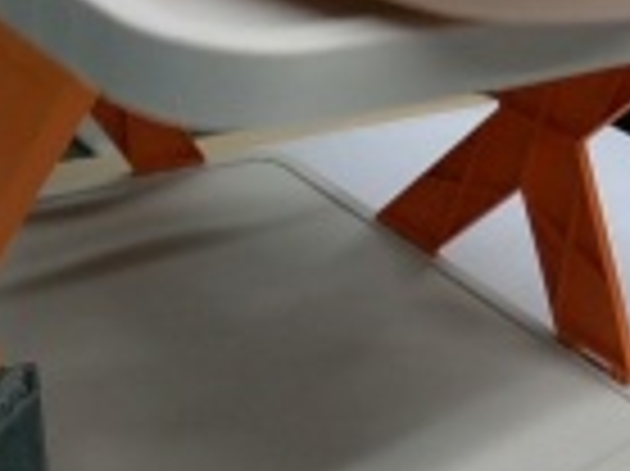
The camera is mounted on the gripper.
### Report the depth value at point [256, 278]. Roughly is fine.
400 mm

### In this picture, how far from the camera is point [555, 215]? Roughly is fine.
377 mm

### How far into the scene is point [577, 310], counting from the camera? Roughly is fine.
378 mm

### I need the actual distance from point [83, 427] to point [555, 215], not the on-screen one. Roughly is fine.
192 mm

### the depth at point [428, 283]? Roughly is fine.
417 mm

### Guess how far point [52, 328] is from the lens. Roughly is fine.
349 mm

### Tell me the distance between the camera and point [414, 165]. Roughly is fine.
553 mm

